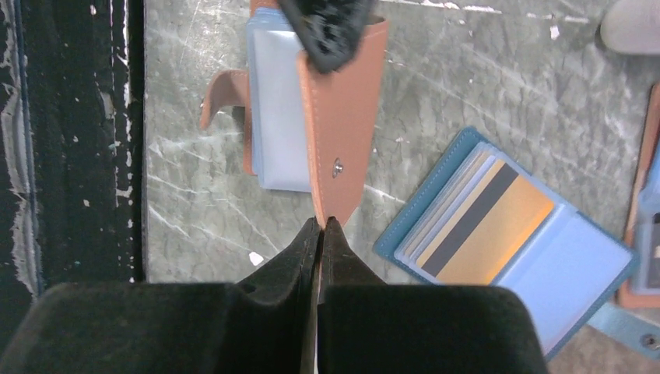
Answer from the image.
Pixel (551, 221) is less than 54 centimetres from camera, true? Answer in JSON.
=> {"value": true}
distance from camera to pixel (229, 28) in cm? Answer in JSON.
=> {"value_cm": 20.4}
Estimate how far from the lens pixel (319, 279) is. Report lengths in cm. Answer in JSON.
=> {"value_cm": 8.6}
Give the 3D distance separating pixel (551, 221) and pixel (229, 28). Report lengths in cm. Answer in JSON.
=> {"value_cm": 24.1}
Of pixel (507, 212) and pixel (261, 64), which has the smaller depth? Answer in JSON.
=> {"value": "pixel (261, 64)"}
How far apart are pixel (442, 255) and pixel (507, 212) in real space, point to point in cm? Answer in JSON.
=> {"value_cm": 5.0}
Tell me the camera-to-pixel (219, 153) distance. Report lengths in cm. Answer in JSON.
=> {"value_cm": 21.7}
